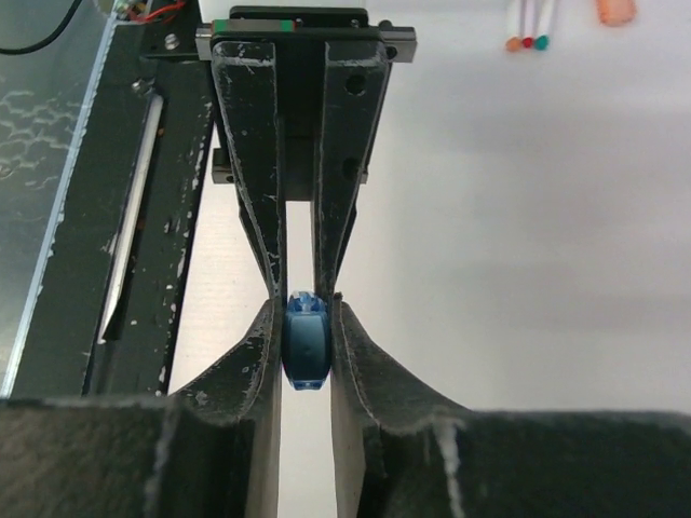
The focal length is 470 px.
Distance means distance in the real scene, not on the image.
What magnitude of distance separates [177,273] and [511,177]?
0.282 meters

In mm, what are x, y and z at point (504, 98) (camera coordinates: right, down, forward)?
(138, -140, 414)

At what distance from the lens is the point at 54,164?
406mm

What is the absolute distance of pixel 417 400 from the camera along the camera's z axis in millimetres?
77

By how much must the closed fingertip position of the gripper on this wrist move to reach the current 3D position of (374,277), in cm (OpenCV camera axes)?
(3.3, -0.2, 21.4)

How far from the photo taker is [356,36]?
0.524 ft

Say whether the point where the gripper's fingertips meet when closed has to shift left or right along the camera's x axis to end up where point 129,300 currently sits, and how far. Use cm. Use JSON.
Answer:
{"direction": "left", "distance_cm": 16.2}

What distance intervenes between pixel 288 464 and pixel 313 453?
19 mm

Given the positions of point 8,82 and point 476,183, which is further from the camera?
point 8,82

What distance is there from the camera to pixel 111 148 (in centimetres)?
40.8

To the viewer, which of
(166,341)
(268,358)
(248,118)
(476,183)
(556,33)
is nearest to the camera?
(268,358)

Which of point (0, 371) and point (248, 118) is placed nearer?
point (248, 118)

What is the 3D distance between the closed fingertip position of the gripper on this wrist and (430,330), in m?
0.215

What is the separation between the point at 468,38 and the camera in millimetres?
439

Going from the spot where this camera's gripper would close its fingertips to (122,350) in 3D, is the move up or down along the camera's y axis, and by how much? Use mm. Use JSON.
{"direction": "down", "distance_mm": 54}

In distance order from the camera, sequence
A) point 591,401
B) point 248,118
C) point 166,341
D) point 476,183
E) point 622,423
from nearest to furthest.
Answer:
point 622,423, point 248,118, point 591,401, point 166,341, point 476,183

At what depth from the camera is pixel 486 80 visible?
422 millimetres

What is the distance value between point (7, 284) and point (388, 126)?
350 millimetres

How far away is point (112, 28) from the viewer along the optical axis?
1.505 feet

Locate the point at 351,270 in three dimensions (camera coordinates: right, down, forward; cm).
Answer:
(0.4, 0.9, 36.6)

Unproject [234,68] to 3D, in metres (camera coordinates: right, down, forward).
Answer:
(-0.037, -0.063, 0.151)

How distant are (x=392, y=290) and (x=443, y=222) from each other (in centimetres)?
7.0

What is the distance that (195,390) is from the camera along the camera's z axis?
8.0 cm

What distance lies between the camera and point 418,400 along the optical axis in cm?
7.7

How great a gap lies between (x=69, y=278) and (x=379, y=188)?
0.873ft

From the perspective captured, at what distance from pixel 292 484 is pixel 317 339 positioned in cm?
23.1

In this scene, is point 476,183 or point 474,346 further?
point 476,183
